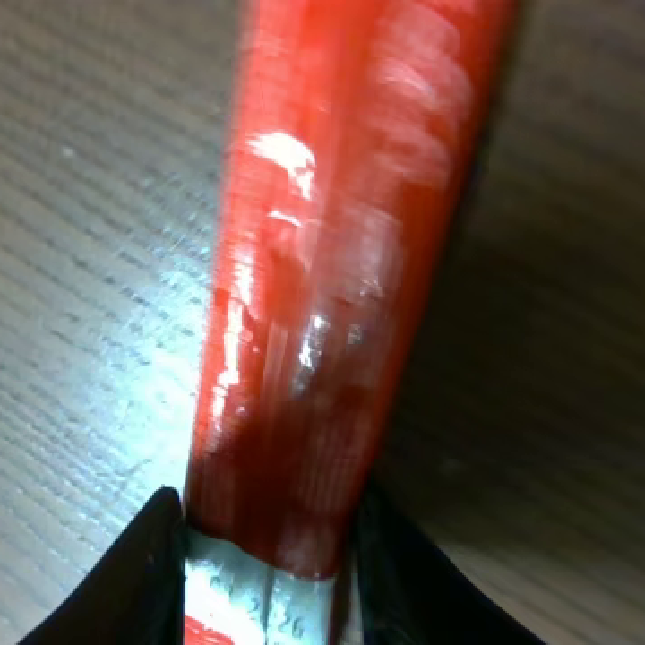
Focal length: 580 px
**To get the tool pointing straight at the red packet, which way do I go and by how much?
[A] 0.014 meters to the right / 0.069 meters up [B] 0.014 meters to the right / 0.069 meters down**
A

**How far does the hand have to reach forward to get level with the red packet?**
0.008 meters

